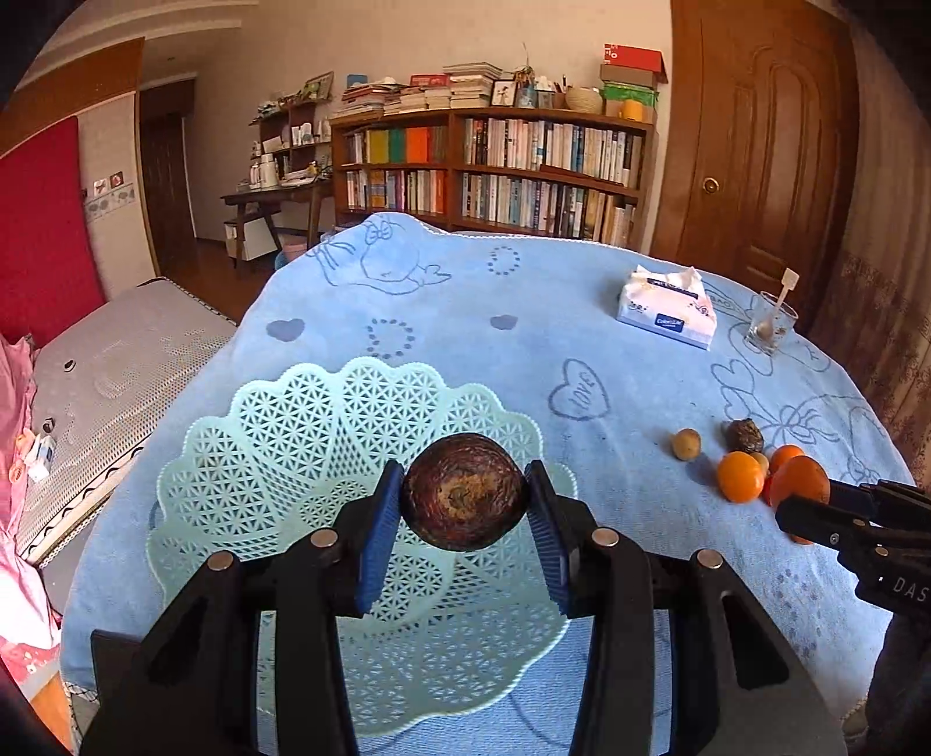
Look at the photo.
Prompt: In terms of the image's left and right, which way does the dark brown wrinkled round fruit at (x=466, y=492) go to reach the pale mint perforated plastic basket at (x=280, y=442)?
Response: left

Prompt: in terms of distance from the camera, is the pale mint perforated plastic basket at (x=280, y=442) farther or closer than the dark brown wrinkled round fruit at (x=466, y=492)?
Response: farther

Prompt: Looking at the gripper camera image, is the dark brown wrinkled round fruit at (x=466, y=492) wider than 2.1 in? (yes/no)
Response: no

